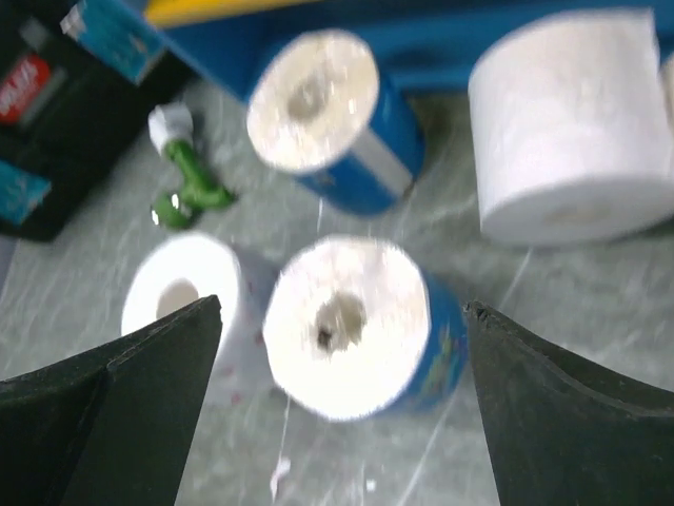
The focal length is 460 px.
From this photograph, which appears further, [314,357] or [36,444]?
[314,357]

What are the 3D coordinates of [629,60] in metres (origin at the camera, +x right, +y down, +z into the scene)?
(0.156, -0.102, 0.234)

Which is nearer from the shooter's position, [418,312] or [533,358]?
[533,358]

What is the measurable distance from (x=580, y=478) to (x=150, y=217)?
547mm

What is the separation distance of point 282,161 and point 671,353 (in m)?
0.281

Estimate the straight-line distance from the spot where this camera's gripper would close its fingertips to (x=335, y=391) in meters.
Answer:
0.127

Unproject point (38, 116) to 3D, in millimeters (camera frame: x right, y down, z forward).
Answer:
(-316, -144, 494)

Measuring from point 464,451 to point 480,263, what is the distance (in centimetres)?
13.5

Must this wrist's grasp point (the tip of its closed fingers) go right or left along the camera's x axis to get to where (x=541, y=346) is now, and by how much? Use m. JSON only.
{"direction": "right", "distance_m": 0.044}

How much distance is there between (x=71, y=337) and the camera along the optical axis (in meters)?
0.559

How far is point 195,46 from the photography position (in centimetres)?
43.9

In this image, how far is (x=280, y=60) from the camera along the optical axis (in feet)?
1.156

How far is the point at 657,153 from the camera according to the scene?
0.219 m

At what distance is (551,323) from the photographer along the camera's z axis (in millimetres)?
307

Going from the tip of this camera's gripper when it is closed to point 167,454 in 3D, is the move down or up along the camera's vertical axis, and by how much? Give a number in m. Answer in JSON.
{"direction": "down", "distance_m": 0.031}

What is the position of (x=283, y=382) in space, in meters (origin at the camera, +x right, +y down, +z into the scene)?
(-0.032, 0.079, 0.280)

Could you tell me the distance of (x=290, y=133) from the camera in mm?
329

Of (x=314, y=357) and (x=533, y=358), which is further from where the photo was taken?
(x=314, y=357)

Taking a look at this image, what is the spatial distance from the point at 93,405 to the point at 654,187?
0.842ft

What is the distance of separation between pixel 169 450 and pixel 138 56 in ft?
1.599

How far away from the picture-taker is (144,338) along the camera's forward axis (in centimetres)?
10.7

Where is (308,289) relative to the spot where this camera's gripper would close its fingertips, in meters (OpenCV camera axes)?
(-0.019, 0.005, 0.138)

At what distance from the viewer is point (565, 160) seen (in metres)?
0.225

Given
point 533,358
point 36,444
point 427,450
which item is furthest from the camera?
point 427,450

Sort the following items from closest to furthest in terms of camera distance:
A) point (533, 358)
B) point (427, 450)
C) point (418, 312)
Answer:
point (533, 358)
point (418, 312)
point (427, 450)

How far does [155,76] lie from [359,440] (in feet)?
1.475

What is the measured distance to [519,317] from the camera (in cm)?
31.9
